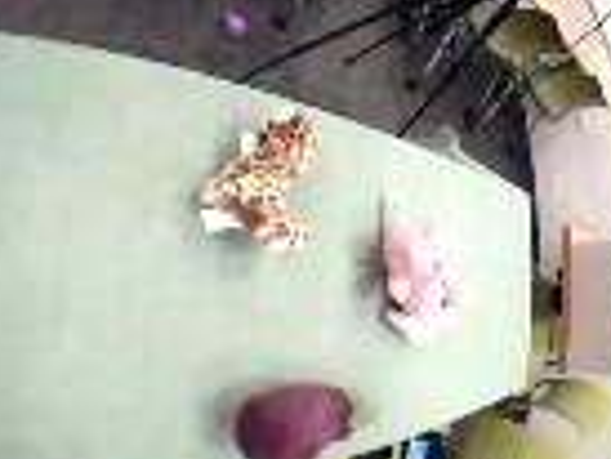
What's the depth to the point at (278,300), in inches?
14.4
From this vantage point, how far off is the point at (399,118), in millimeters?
1669
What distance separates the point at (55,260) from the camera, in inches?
9.7
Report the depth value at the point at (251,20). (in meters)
1.286
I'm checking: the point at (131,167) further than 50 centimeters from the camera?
no
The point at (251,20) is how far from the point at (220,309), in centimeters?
136.9
